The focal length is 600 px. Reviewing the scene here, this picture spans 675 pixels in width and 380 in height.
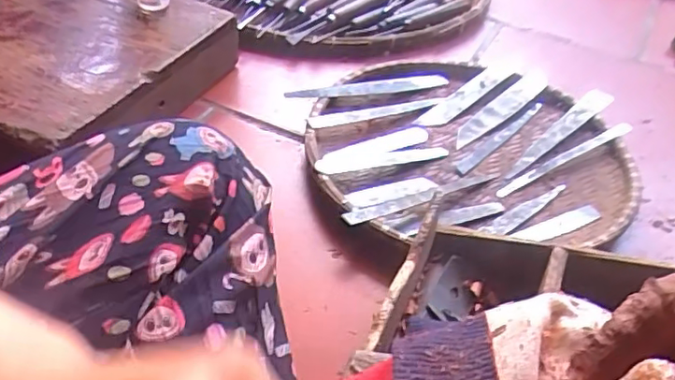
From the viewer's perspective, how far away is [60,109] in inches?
21.53

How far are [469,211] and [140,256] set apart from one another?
33.6cm

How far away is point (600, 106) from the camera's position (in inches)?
26.44

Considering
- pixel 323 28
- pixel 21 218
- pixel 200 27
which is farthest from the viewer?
pixel 323 28

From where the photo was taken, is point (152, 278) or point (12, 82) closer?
point (152, 278)

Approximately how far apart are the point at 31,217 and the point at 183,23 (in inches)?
14.57

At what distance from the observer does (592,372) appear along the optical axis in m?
0.196

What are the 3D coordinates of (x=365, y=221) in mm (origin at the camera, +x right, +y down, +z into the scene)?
(25, 28, 532)

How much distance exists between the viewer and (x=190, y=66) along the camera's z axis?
66.0 cm

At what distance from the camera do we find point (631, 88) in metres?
0.728

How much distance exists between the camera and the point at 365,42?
78.8cm

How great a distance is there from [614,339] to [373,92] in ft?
1.744

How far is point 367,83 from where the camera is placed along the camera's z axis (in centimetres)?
69.7

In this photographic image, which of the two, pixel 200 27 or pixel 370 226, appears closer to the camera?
pixel 370 226

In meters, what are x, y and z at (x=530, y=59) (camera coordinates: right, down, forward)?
(0.243, -0.164, 0.753)

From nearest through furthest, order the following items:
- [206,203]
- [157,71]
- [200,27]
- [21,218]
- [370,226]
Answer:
[21,218]
[206,203]
[370,226]
[157,71]
[200,27]

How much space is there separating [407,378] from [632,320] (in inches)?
4.46

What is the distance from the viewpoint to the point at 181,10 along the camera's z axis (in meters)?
0.685

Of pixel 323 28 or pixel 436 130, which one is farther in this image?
pixel 323 28

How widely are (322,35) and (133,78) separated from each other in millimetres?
275

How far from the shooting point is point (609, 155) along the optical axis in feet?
2.073

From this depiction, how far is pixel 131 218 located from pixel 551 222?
1.271 feet

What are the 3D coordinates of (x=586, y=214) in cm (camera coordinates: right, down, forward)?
(23.8, 2.4, 57.1)
